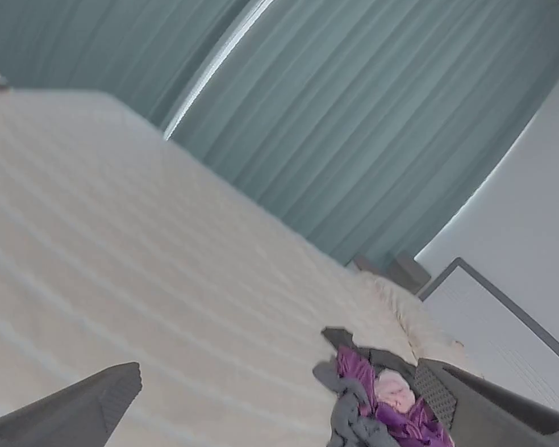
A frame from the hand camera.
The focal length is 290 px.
How much more distant than the point at [201, 434] is the point at [170, 151]? 762 mm
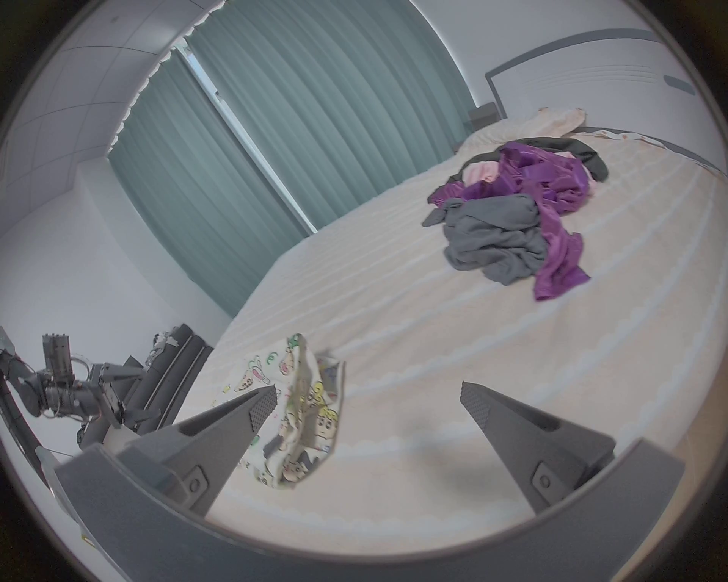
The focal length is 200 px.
How much more distant than the point at [259, 357] is the point at [408, 125]? 962 mm
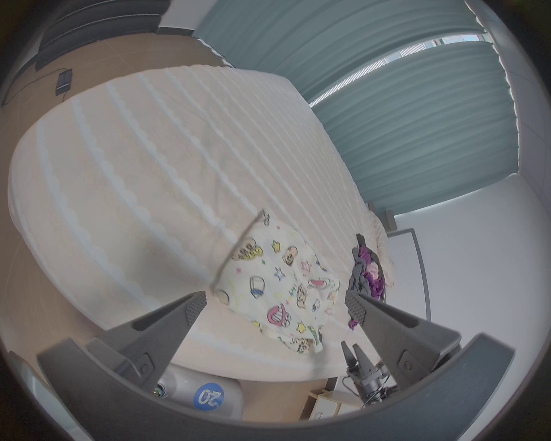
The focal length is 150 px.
How much more distant than the point at [300, 241] is the point at [352, 166]? 1232 mm
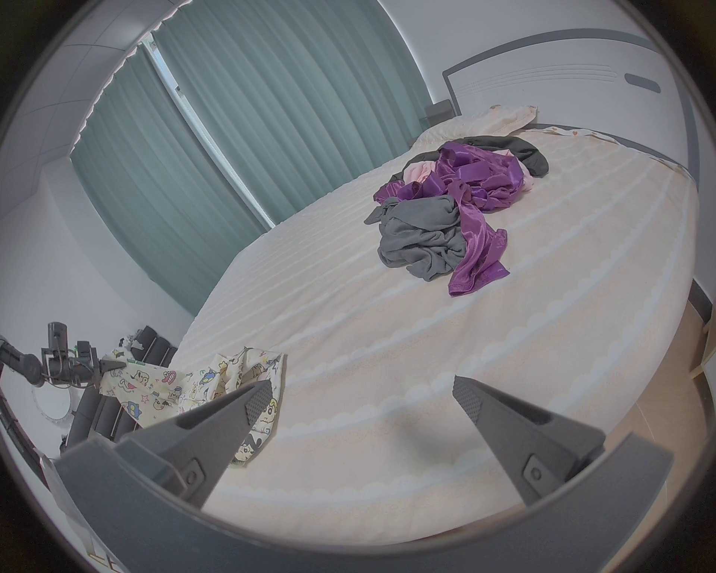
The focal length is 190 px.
How much more distant than the point at [300, 377] is the point at [283, 127]? 915 mm
